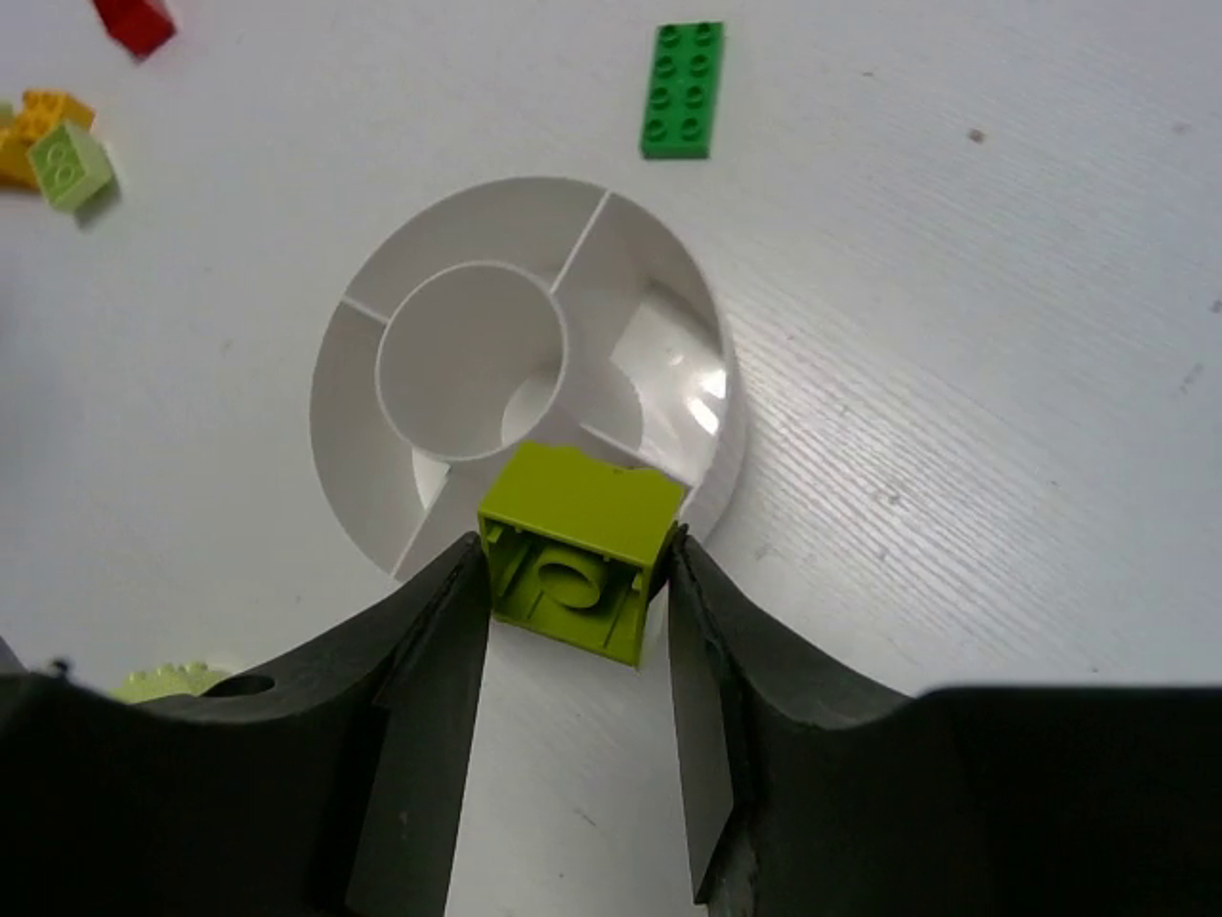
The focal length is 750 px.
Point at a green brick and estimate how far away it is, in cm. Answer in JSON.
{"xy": [680, 104], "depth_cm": 33.9}
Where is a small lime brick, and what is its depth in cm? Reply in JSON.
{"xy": [69, 161], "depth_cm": 42.7}
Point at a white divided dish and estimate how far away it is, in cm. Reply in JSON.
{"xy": [600, 310], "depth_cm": 27.8}
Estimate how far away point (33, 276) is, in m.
0.445
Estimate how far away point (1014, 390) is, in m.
0.290
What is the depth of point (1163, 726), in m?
0.033
